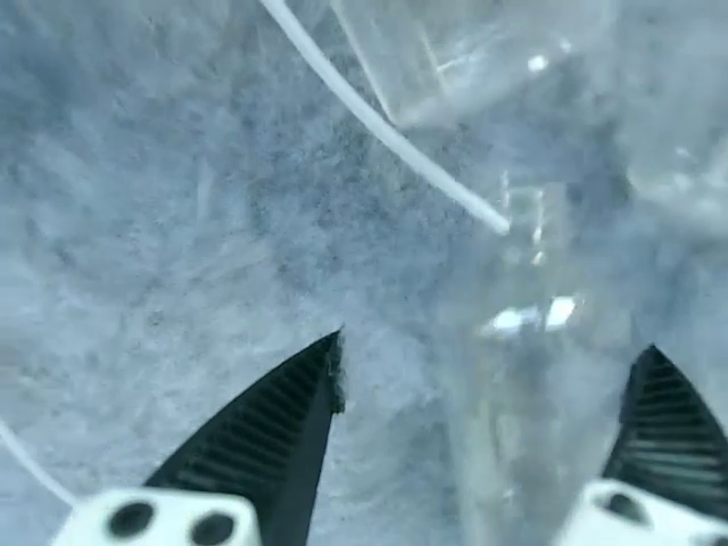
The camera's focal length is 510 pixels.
- pixel x=499, y=355 z distance from camera: 14.4 cm
- pixel x=379, y=60 depth (from camera): 11.0 cm
- dist pixel x=174, y=462 to pixel x=379, y=60: 8.8 cm
- pixel x=174, y=462 depth from viewpoint: 9.0 cm
- farther one between pixel x=16, y=462 and pixel x=484, y=339: pixel x=16, y=462
- depth reading for pixel x=99, y=162: 12.6 cm
- Euclidean pixel x=99, y=162–pixel x=499, y=355: 11.6 cm
- pixel x=24, y=30 distance to camera: 11.2 cm
